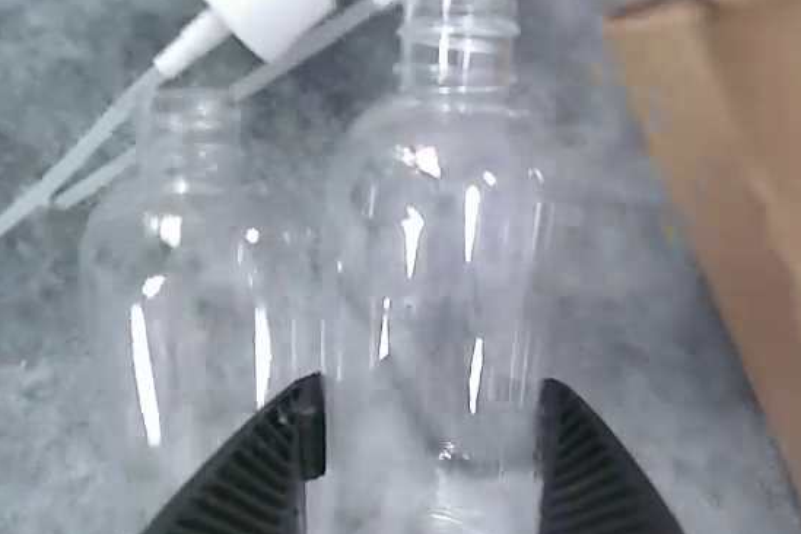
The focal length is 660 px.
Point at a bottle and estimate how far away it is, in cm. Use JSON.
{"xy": [200, 329], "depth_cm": 16.4}
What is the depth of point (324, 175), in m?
0.159
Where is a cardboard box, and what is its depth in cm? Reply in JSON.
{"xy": [762, 62], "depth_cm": 15.2}
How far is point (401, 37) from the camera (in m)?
0.150
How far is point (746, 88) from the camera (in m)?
0.154
